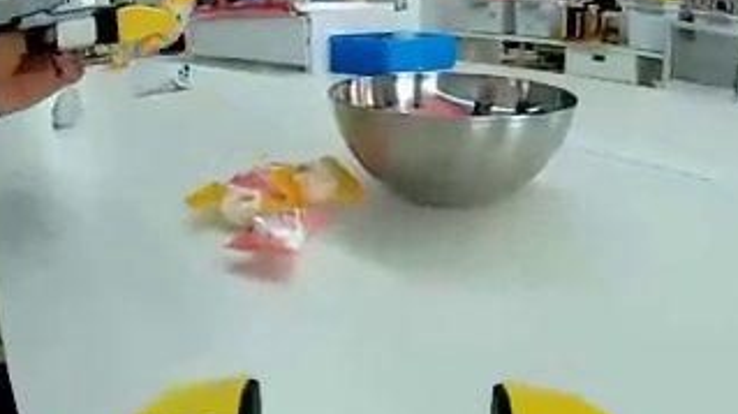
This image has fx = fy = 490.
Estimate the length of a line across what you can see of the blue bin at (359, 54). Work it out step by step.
True span ≈ 31.7 cm
Opposite edges: (329, 54), (456, 54)
Span in the image = 456 − 329 = 127 px
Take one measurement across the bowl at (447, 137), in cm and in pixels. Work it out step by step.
True span ≈ 15.6 cm
Opposite edges: (345, 138), (563, 138)
Span in the image = 563 − 345 = 218 px
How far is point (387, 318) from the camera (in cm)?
24.9
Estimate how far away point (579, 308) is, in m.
0.25
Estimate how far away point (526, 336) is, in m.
0.23
